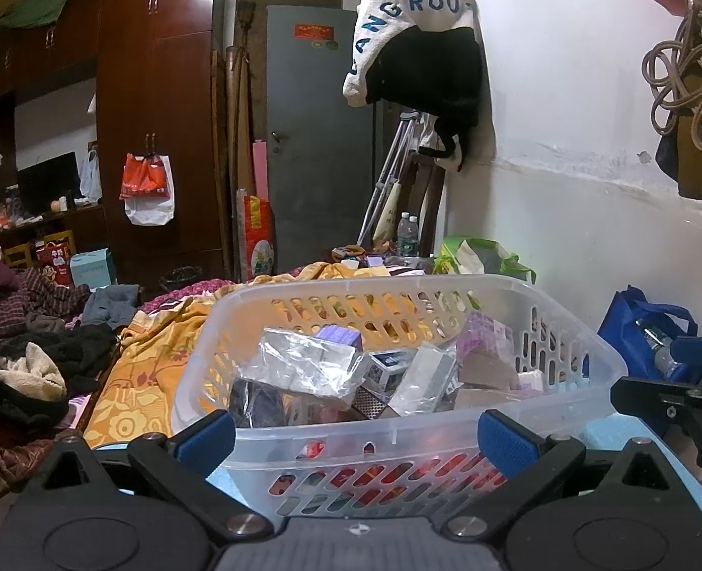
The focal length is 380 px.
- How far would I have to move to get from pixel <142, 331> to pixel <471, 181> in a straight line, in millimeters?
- 1272 mm.
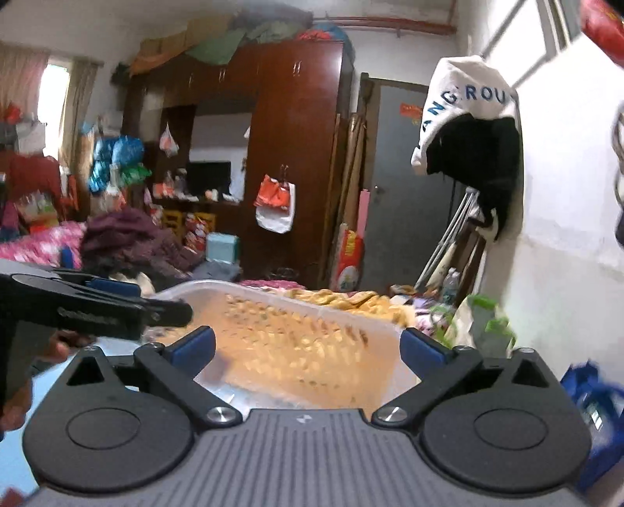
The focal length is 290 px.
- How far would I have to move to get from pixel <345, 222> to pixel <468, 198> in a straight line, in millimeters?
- 1238 mm.
